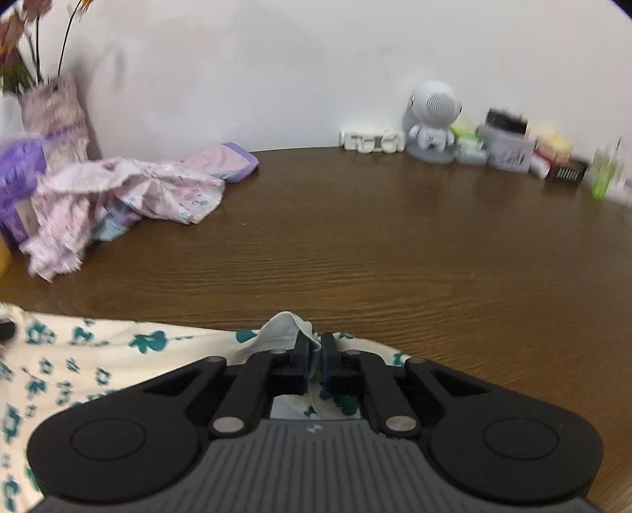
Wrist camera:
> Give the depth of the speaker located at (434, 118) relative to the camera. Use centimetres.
40.0 centimetres
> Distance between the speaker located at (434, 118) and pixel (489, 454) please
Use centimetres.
47.7 centimetres
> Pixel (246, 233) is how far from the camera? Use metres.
0.281 metres
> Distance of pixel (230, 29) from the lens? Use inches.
13.8 inches
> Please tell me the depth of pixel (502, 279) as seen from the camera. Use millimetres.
220 millimetres
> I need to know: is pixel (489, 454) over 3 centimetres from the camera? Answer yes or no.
yes
